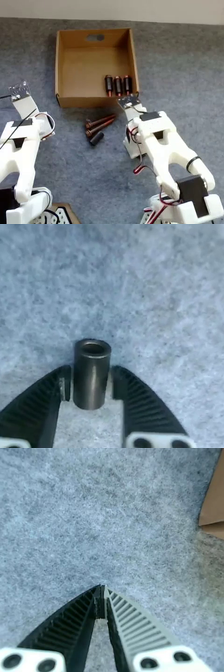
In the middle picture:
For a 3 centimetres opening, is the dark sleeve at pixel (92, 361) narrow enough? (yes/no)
Yes.
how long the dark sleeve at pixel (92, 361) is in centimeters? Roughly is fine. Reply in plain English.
The longest side of the dark sleeve at pixel (92, 361) is approximately 4 centimetres.
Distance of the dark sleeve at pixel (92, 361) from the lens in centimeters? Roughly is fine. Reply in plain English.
The camera sees the dark sleeve at pixel (92, 361) at a depth of 11 centimetres.
